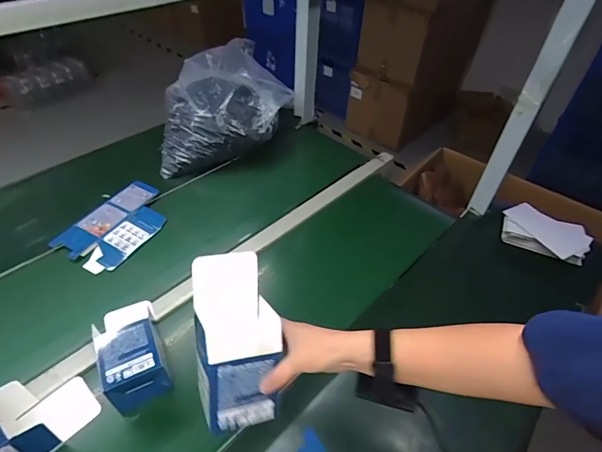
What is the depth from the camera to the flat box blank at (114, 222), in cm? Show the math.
Edge pixels: (69, 257), (159, 191)
Actual size parallel to the image plane ≈ 24.8 cm
Size in pixels = √((159 - 69)² + (257 - 191)²) = 112 px
Focal length ≈ 380 px
Distance from the camera = focal length · actual size / size in pixels = 380 · 24.8 / 112 = 84.1 cm
